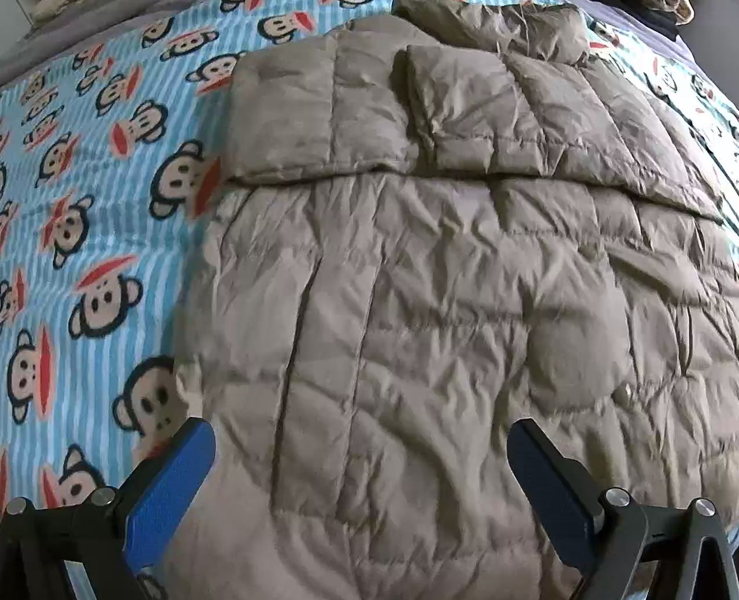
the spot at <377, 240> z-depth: 230 millimeters
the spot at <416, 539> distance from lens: 153 millimeters
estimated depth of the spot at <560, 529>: 64 millimeters
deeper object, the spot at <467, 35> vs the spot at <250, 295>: the spot at <467, 35>
